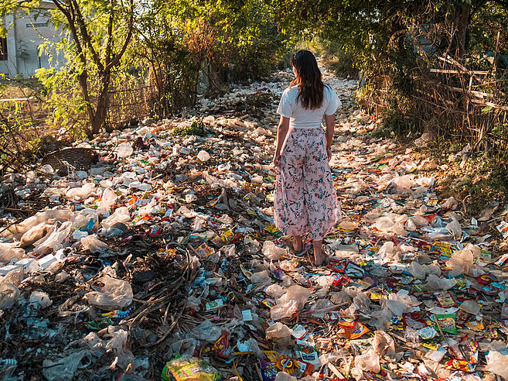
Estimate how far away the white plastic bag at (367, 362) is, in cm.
248.2
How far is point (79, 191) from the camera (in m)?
4.43
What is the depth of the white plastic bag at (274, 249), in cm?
371.6
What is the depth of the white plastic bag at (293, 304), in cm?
296.9
